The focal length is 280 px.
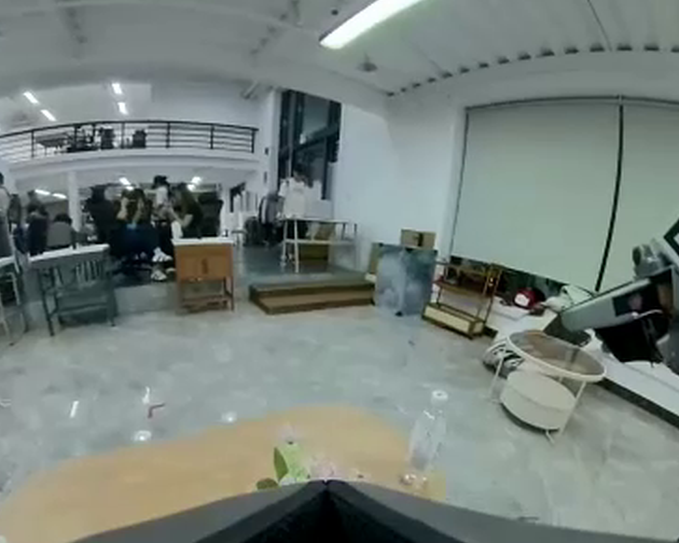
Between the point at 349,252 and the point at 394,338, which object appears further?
the point at 349,252

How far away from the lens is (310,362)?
6.384ft

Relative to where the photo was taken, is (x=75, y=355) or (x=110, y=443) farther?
(x=75, y=355)

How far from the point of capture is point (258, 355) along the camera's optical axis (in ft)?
6.502

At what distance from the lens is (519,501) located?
0.818 metres

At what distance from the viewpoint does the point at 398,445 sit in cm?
59.7

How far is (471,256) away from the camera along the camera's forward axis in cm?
337.1

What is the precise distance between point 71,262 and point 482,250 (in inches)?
170.19

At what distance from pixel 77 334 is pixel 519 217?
4.626 metres

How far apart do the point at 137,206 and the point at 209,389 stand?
9.271 ft

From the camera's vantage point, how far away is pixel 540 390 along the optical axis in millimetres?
1389

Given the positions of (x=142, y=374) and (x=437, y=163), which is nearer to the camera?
(x=142, y=374)

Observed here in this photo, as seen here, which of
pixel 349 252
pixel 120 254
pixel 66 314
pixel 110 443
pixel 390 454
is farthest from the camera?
pixel 349 252

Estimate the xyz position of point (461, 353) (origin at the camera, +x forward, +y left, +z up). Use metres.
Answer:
(2.348, -1.106, -0.692)

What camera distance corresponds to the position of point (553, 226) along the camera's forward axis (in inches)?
101.42

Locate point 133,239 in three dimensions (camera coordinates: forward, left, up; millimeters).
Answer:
(2868, 2345, 481)

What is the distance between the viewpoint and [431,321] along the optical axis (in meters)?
3.176

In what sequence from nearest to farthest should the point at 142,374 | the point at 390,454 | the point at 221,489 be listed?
the point at 221,489 < the point at 390,454 < the point at 142,374

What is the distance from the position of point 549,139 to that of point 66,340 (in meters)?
5.040

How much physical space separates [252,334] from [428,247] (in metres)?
2.419

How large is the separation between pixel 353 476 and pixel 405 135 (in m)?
4.139

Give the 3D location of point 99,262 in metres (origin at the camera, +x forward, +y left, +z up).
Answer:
(2.373, 2.409, 0.231)

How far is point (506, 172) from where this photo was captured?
2966mm
